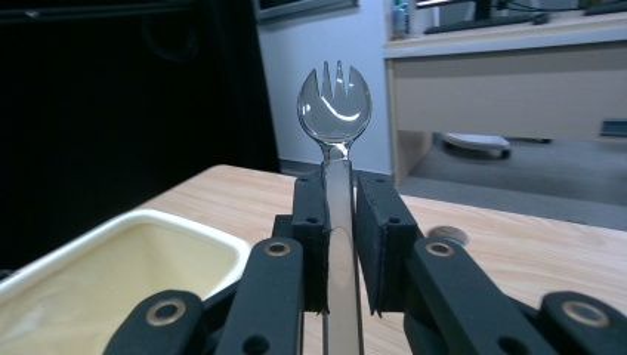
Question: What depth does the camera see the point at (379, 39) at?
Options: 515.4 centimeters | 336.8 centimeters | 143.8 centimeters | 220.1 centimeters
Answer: 143.8 centimeters

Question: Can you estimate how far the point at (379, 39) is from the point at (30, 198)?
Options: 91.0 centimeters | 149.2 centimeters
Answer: 149.2 centimeters

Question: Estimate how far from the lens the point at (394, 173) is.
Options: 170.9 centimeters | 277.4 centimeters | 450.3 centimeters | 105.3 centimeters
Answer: 170.9 centimeters

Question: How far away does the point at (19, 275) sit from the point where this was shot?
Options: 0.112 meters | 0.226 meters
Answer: 0.226 meters

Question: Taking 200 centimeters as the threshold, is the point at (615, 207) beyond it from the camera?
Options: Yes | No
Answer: No

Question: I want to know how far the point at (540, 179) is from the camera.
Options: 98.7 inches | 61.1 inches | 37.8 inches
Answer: 61.1 inches

